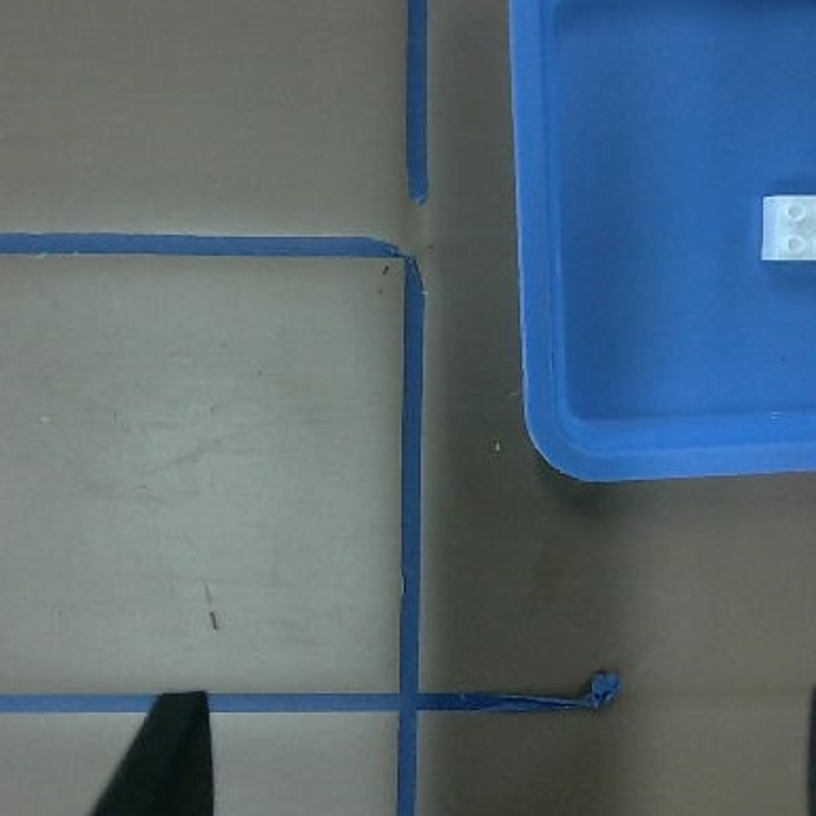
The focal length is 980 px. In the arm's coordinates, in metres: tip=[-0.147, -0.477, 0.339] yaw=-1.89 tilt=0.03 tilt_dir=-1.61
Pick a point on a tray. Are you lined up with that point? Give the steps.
Tray: at (713, 64)
Where the gripper would land: (441, 394)
Offset right in the image: about 0.139 m
Offset up in the image: about 0.167 m
Image right, in the arm's axes = (cos(yaw), sin(yaw)) = (cos(-1.89), sin(-1.89)) = (-0.314, -0.949)
Image up, in the arm's axes = (-sin(yaw), cos(yaw)) = (0.949, -0.314)
Move = offset right * image right + offset up * image up = 0.139 * (-0.314, -0.949) + 0.167 * (0.949, -0.314) = (0.115, -0.184) m
Target = tip + move = (-0.147, -0.477) + (0.115, -0.184) = (-0.032, -0.661) m
Distance to move = sqrt(0.115^2 + (-0.184)^2) = 0.217 m
Lined up (within 0.02 m)? 0.217 >= 0.02, so no
